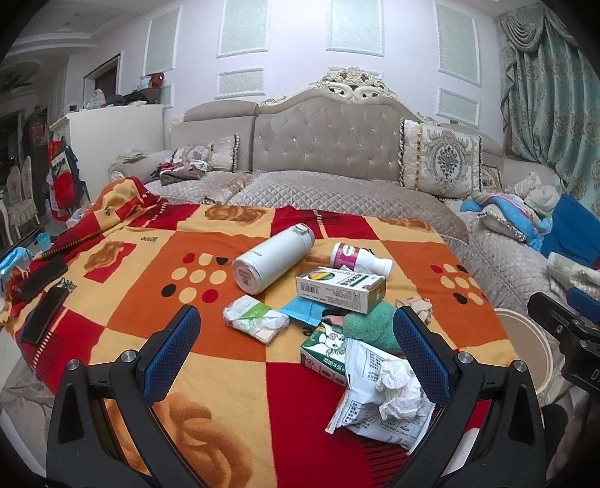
What's the depth of the spot at pixel (467,125) in this frame?
A) 74.9 cm
B) 143.9 cm
C) 20.3 cm
D) 39.0 cm
-> B
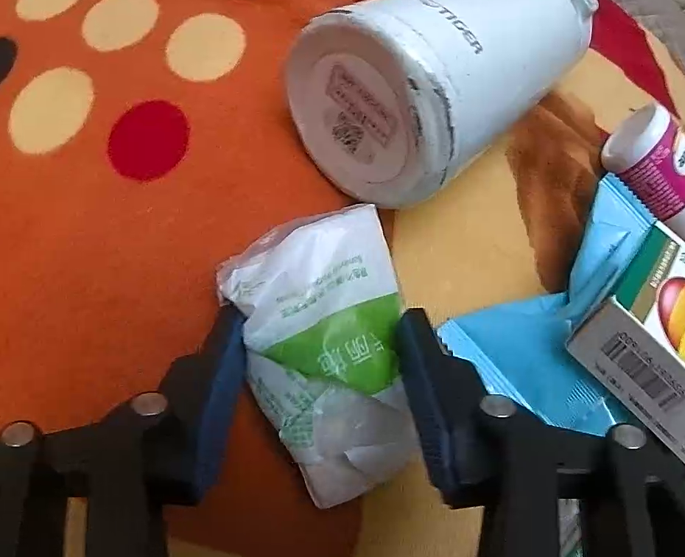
What's the depth of the spot at pixel (602,443) in this frame?
A) 4.1 cm
B) 7.5 cm
C) 1.2 cm
D) 2.2 cm
-> B
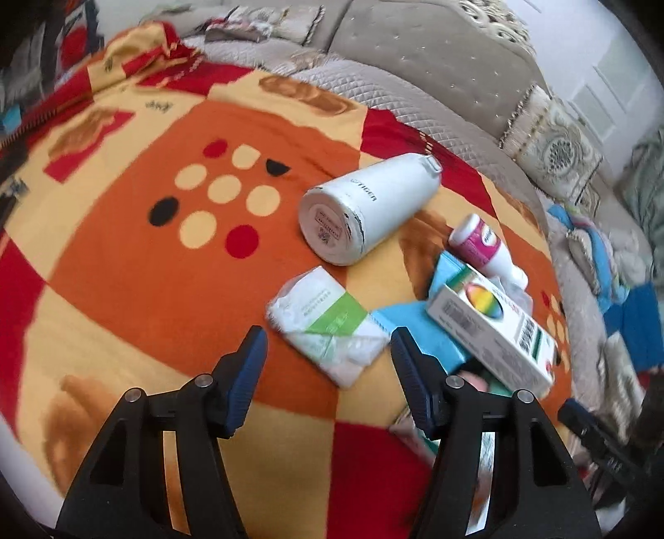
What's the depth of the spot at pixel (425,122) in this frame?
A) 157.9 cm
B) 42.3 cm
C) 81.7 cm
-> C
